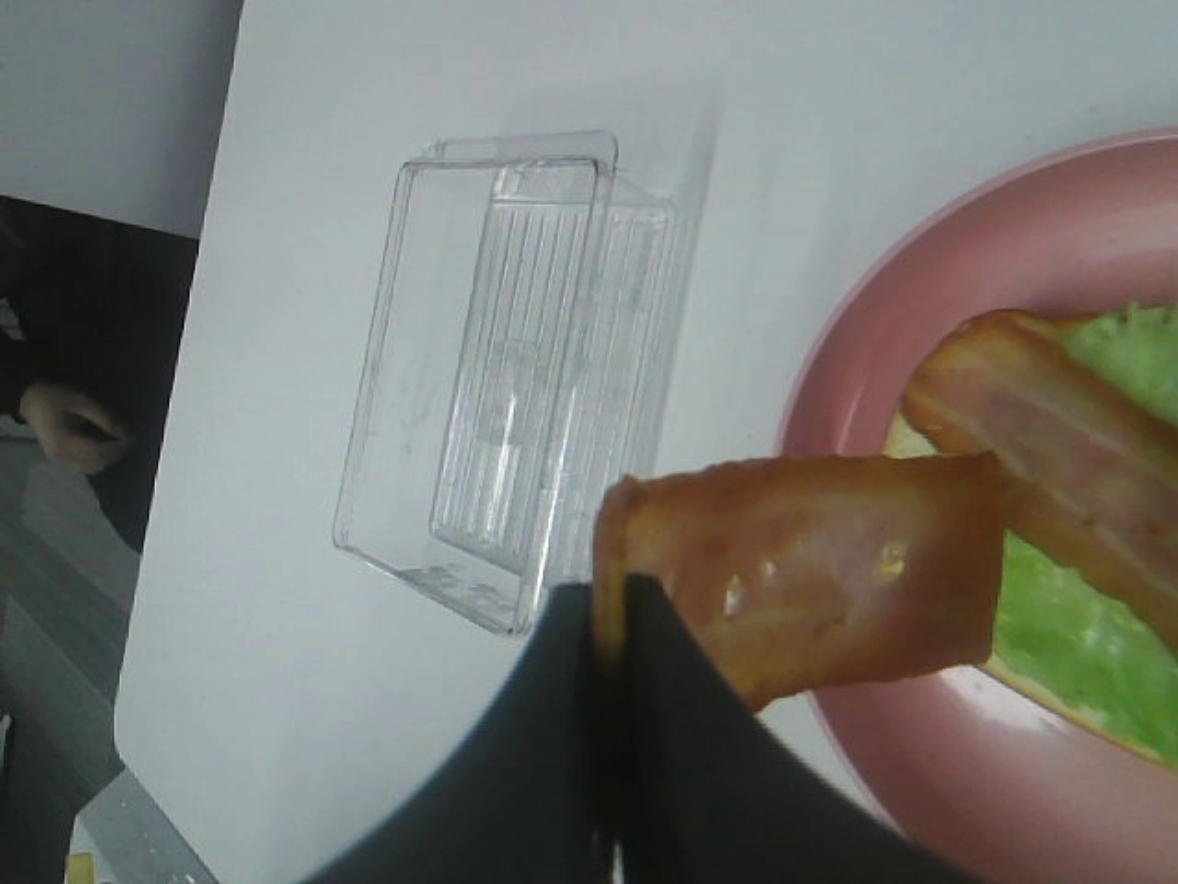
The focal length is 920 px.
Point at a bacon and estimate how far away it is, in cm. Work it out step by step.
Pixel: (1090, 461)
Endpoints: (1025, 536), (1135, 405)
Size in pixels = √((1135 - 1025)² + (536 - 405)²) = 171 px
Actual size ≈ 4.1 cm
Distance from the camera = focal length × actual size / size in pixels = 920 × 4.1 / 171 = 22.1 cm
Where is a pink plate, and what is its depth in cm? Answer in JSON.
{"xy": [980, 772], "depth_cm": 25.8}
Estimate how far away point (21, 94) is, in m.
0.623
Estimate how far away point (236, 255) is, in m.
0.631
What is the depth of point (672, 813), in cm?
7.0
